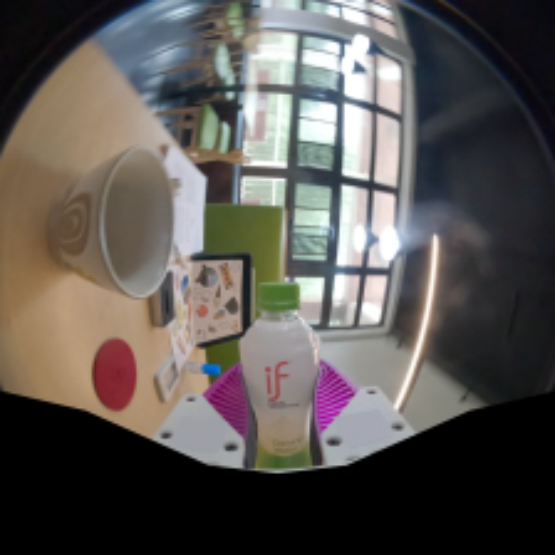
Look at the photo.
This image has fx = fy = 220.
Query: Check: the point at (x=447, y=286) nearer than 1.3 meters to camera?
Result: nope
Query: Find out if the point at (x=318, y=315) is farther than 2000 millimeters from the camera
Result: yep
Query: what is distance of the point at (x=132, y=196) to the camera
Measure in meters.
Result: 0.138 meters
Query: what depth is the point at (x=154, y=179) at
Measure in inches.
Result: 5.7 inches
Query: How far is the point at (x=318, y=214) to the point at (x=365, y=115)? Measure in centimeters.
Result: 187.5 centimeters
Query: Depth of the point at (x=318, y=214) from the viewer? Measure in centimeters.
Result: 295.4 centimeters
